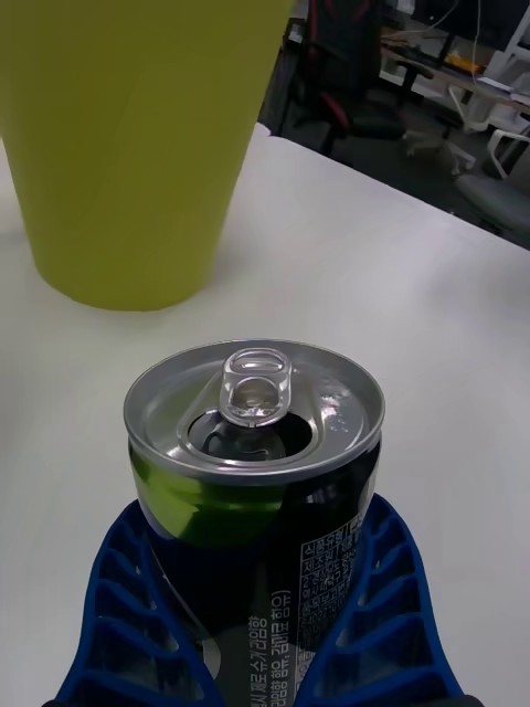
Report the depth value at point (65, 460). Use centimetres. 25.7 cm.
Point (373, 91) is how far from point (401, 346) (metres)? 2.708 m.
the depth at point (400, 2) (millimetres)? 2717 mm.
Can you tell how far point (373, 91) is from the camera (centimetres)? 256.1 cm.
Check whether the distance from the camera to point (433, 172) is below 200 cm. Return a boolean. False
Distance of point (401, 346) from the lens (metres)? 0.415 m.
